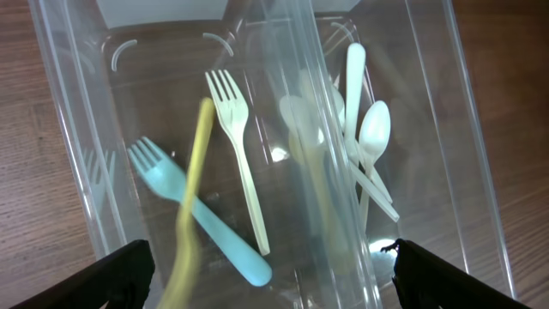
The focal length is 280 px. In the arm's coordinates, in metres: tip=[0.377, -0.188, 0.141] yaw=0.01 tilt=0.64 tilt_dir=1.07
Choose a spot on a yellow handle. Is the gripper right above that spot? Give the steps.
Yellow handle: at (176, 295)
Going straight down, the gripper lands at: (213, 209)
Offset right in the image ~ -0.028 m
Offset up in the image ~ -0.069 m
Image right, in the arm's axes = (cos(yaw), sin(yaw)) = (cos(0.01), sin(0.01)) = (1.000, 0.010)
Image up, in the arm's axes = (-sin(yaw), cos(yaw)) = (-0.010, 1.000)
Move = offset right * image right + offset up * image up = -0.028 * (1.000, 0.010) + (-0.069) * (-0.010, 1.000) = (-0.027, -0.069) m
Target = tip + move = (0.377, -0.188) + (-0.027, -0.069) = (0.350, -0.257) m
Distance to move = sqrt((-0.027)**2 + (-0.069)**2) = 0.074 m
Lined up (within 0.02 m)? 0.074 >= 0.02, so no
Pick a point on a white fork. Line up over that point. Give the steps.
White fork: at (232, 106)
Going straight down, the gripper lands at: (213, 209)
Offset right in the image ~ 0.014 m
Offset up in the image ~ 0.092 m
Image right, in the arm's axes = (cos(yaw), sin(yaw)) = (cos(0.01), sin(0.01)) = (1.000, 0.010)
Image up, in the arm's axes = (-sin(yaw), cos(yaw)) = (-0.010, 1.000)
Move = offset right * image right + offset up * image up = 0.014 * (1.000, 0.010) + 0.092 * (-0.010, 1.000) = (0.013, 0.092) m
Target = tip + move = (0.377, -0.188) + (0.013, 0.092) = (0.390, -0.096) m
Distance to move = sqrt(0.013**2 + 0.092**2) = 0.093 m
Lined up before moving (within 0.02 m)? 0.093 >= 0.02, so no
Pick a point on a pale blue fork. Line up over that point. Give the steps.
Pale blue fork: at (160, 172)
Going straight down, the gripper lands at: (213, 209)
Offset right in the image ~ -0.043 m
Offset up in the image ~ 0.030 m
Image right, in the arm's axes = (cos(yaw), sin(yaw)) = (cos(0.01), sin(0.01)) = (1.000, 0.010)
Image up, in the arm's axes = (-sin(yaw), cos(yaw)) = (-0.010, 1.000)
Move = offset right * image right + offset up * image up = -0.043 * (1.000, 0.010) + 0.030 * (-0.010, 1.000) = (-0.043, 0.030) m
Target = tip + move = (0.377, -0.188) + (-0.043, 0.030) = (0.334, -0.158) m
Distance to move = sqrt((-0.043)**2 + 0.030**2) = 0.052 m
Lined up before moving (within 0.02 m)? 0.052 >= 0.02, so no
